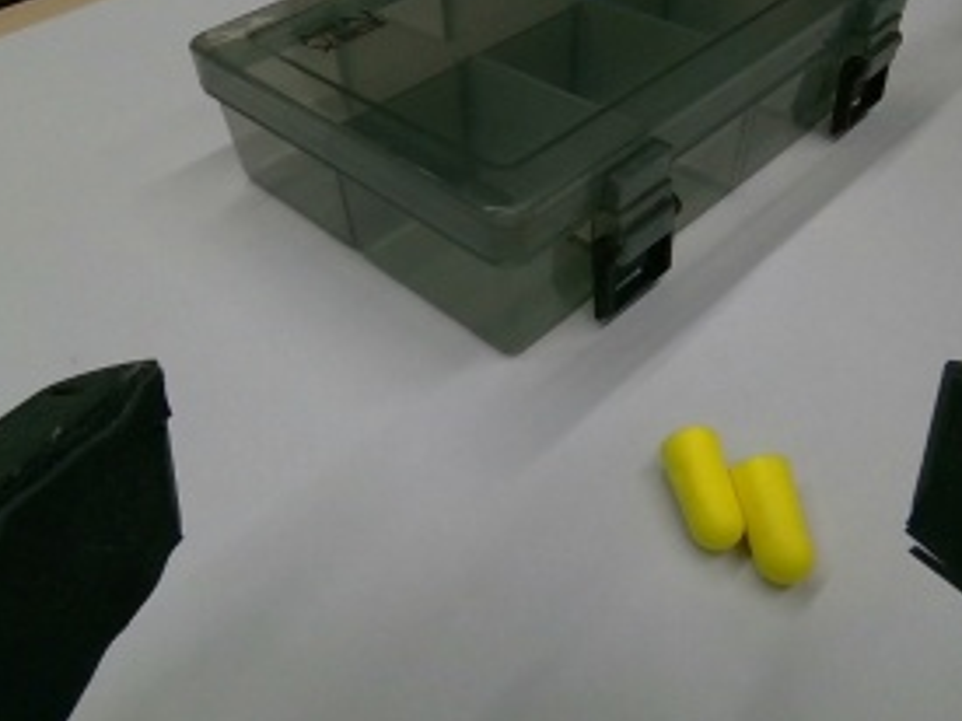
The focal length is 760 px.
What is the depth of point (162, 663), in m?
0.144
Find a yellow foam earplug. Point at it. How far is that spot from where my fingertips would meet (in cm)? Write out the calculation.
Where the fingertips would meet: at (557, 398), depth ≈ 11.2 cm
Yellow foam earplug: at (694, 460), depth ≈ 15.5 cm
Ahead = object depth − fingertip depth = 15.5 − 11.2 = 4.3 cm
Right of the fingertips ≈ 3.2 cm
Down from the fingertips ≈ 1.3 cm
Distance = √(ahead² + right² + down²) = √(4.3² + 3.2² + 1.3²) = 5.5 cm
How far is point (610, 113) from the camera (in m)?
0.183
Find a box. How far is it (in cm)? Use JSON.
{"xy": [501, 117], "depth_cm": 18.6}
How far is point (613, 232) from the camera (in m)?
0.179
